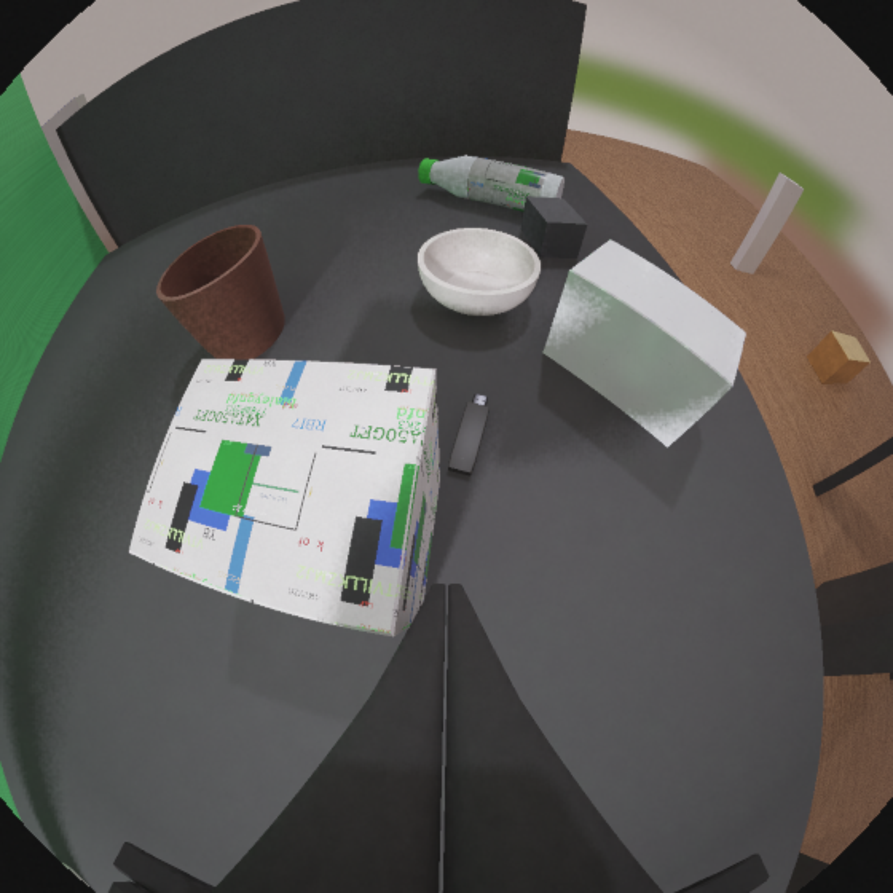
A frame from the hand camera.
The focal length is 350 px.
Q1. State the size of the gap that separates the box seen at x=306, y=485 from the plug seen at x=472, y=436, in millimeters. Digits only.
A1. 6

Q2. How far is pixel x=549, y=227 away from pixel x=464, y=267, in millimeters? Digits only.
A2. 78

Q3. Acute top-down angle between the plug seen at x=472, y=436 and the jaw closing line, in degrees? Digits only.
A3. 75

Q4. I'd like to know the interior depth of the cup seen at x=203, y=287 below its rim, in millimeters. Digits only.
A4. 71

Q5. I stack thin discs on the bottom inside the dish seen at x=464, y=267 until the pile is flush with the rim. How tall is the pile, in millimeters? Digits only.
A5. 30

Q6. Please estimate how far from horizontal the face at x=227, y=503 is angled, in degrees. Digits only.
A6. 0

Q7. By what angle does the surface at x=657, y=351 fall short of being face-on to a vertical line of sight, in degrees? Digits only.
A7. 90

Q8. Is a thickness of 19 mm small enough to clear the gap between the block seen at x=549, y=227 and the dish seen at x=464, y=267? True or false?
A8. true

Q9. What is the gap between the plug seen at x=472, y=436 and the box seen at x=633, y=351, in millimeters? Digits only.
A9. 54

